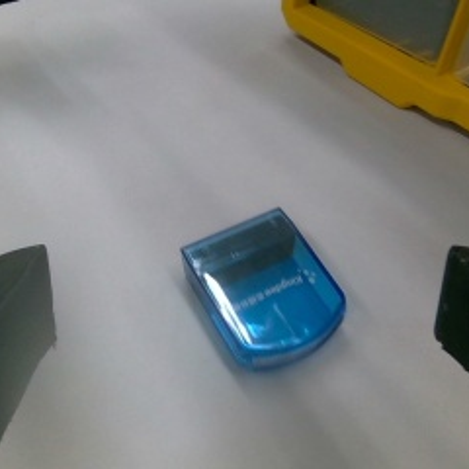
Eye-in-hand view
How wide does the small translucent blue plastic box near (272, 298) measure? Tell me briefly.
Something like 5.1 centimeters.

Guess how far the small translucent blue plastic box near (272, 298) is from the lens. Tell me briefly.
Somewhere near 16.8 centimeters.

